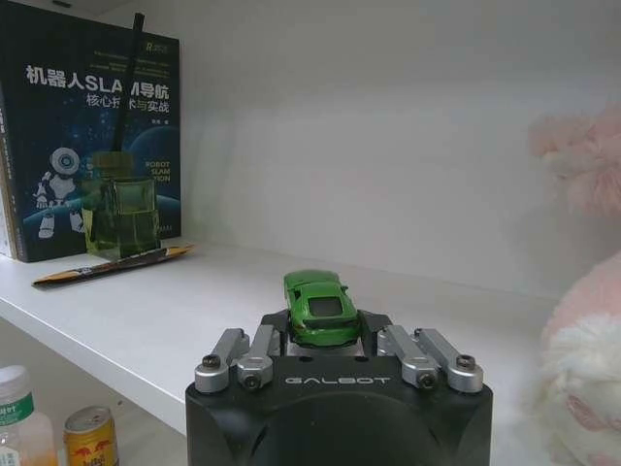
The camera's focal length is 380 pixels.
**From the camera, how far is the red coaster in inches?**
no red coaster in this image

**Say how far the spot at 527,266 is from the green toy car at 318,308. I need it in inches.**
6.9 in

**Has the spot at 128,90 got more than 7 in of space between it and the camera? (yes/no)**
yes

